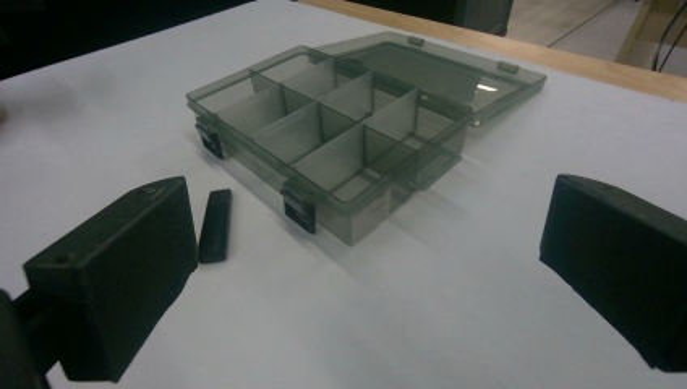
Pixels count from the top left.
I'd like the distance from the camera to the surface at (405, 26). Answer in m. Estimated at 0.506 metres.
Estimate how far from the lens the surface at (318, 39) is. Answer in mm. Depth: 473 millimetres.
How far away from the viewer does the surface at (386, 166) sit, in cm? The camera is 25.4 centimetres from the surface at (386, 166).
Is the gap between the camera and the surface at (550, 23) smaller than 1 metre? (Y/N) N.
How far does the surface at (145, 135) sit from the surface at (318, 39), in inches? About 10.2 inches.
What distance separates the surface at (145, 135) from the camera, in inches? Maybe 13.1 inches.
